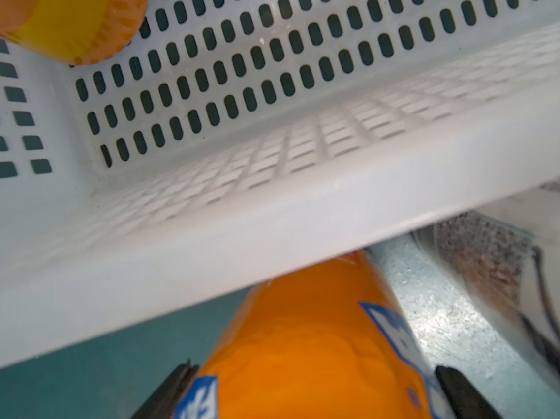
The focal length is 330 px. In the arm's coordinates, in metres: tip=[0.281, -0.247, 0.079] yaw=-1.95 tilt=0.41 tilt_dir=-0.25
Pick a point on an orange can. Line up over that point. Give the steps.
Orange can: at (313, 414)
Where the gripper would land: (324, 301)
Error right in the image ≈ 0.002 m
Error up in the image ≈ 0.019 m (as if seen from straight overhead; perspective puts the point's pixel below the landing spot)
Image right, in the arm's axes = (cos(yaw), sin(yaw)) = (cos(-1.95), sin(-1.95)) = (-0.370, -0.929)
Image up, in the arm's axes = (-sin(yaw), cos(yaw)) = (0.929, -0.370)
Move = error right × image right + error up × image up = 0.002 × (-0.370, -0.929) + 0.019 × (0.929, -0.370) = (0.017, -0.009) m
Goal = tip + move = (0.281, -0.247) + (0.017, -0.009) = (0.298, -0.256) m
Distance to move = √(0.017² + (-0.009)²) = 0.019 m
Lined up already (within 0.02 m)? 0.019 < 0.02, so yes
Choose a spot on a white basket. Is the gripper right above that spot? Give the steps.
White basket: at (418, 140)
Where the gripper would land: (324, 301)
Error right in the image ≈ 0.020 m
Error up in the image ≈ 0.062 m
Image right, in the arm's axes = (cos(yaw), sin(yaw)) = (cos(-1.95), sin(-1.95)) = (-0.370, -0.929)
Image up, in the arm's axes = (-sin(yaw), cos(yaw)) = (0.929, -0.370)
Move = error right × image right + error up × image up = 0.020 × (-0.370, -0.929) + 0.062 × (0.929, -0.370) = (0.050, -0.042) m
Goal = tip + move = (0.281, -0.247) + (0.050, -0.042) = (0.331, -0.289) m
Distance to move = √(0.050² + (-0.042)²) = 0.065 m
Lined up (within 0.02 m)? 0.065 ≥ 0.02, so no
